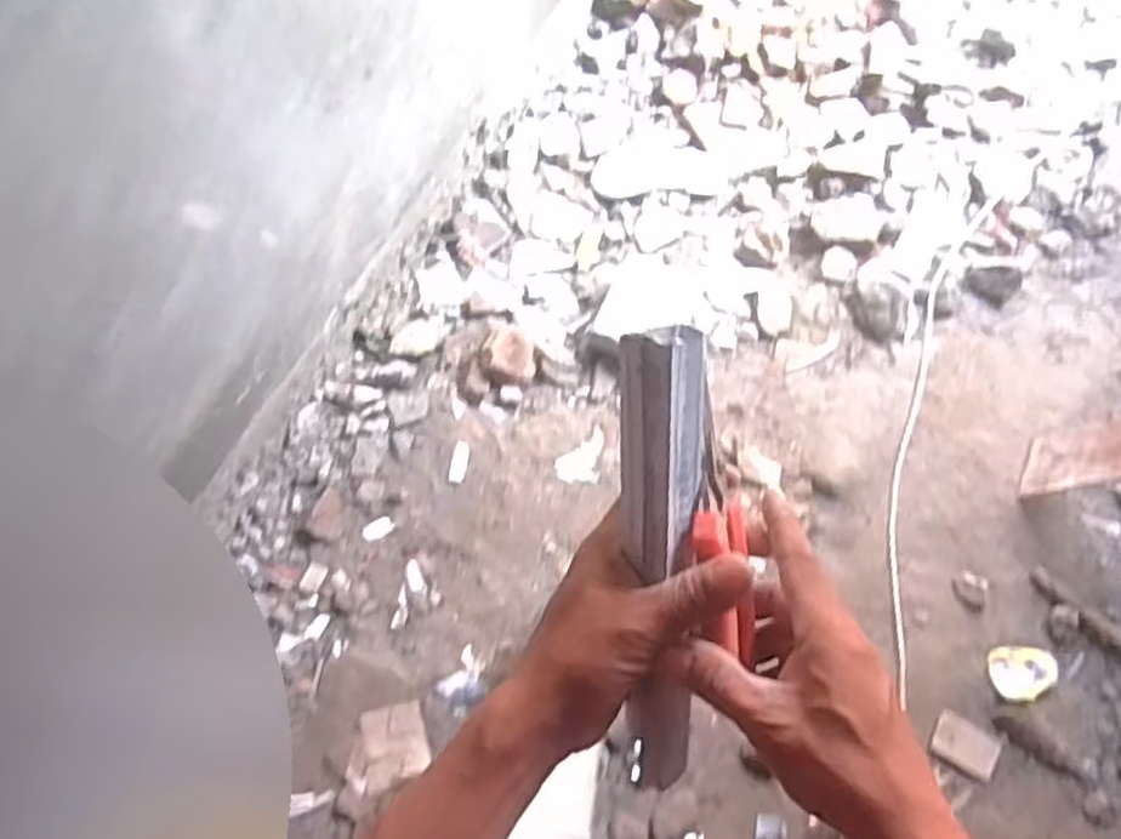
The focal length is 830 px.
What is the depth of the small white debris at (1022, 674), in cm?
125.7
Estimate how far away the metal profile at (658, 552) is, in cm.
38.7
